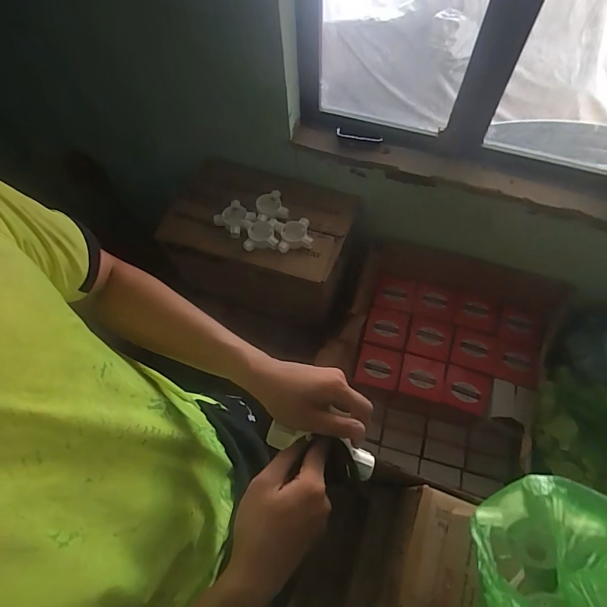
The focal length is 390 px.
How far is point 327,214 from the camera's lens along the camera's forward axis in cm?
103.1

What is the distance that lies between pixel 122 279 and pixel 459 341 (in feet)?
3.266

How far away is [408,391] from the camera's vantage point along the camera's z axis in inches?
43.66

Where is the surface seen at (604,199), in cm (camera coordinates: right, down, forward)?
(66.1, -22.8, 86.1)

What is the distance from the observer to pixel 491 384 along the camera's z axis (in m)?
1.090

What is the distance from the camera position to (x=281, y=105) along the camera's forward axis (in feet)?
3.374

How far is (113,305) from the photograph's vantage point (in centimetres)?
40.8

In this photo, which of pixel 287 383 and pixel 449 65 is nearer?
pixel 287 383

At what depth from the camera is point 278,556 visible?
30.2 centimetres

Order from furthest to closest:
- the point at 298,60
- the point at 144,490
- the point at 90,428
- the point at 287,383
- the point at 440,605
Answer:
1. the point at 298,60
2. the point at 440,605
3. the point at 287,383
4. the point at 144,490
5. the point at 90,428

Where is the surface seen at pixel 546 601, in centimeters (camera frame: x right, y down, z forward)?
(21.4, 26.3, 34.6)

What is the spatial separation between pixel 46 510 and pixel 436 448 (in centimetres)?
112.6

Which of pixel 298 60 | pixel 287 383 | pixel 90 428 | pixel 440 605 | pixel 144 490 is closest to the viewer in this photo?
pixel 90 428

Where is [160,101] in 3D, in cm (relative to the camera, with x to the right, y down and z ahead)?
(-42.8, -60.4, 117.2)

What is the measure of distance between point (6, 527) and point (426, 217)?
1.056 metres

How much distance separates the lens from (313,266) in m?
0.969

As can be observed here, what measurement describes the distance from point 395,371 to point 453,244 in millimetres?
403

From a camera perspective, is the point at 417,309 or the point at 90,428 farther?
the point at 417,309

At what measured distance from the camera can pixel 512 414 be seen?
108.5 centimetres

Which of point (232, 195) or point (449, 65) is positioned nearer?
point (232, 195)

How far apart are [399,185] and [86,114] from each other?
3.411 feet

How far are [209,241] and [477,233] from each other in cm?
72.4

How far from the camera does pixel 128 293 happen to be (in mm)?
423
